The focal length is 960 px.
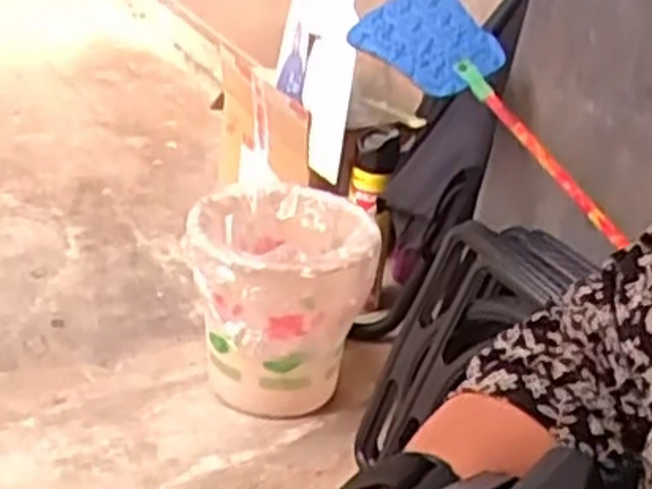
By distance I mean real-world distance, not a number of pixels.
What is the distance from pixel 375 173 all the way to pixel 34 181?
596mm

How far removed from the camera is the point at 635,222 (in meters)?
0.86

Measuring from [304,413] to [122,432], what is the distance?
8.45 inches

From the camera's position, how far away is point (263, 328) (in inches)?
40.81

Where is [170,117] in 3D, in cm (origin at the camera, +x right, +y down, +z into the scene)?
(-26.3, -21.4, 160.7)

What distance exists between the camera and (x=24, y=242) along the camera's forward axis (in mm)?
1360

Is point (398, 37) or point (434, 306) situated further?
point (434, 306)

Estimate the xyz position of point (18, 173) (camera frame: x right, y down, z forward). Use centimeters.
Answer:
(-48.6, -11.2, 149.4)

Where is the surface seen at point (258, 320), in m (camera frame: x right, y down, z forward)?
(-0.072, 0.082, 1.029)

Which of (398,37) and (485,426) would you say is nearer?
(485,426)

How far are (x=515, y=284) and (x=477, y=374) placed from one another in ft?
1.80

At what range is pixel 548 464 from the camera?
326mm

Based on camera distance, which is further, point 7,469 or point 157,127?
point 157,127

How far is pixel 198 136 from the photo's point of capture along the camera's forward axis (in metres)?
1.56

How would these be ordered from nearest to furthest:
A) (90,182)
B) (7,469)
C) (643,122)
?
(643,122) → (7,469) → (90,182)

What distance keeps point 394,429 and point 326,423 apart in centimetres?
13.5

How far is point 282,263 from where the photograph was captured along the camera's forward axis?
1.00 m

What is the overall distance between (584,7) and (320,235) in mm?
431

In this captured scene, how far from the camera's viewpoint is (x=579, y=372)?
0.37 metres

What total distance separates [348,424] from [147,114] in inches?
28.70

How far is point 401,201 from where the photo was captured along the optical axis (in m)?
1.09

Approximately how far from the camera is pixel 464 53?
871mm

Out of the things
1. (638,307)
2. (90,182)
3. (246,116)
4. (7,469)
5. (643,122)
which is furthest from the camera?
(90,182)
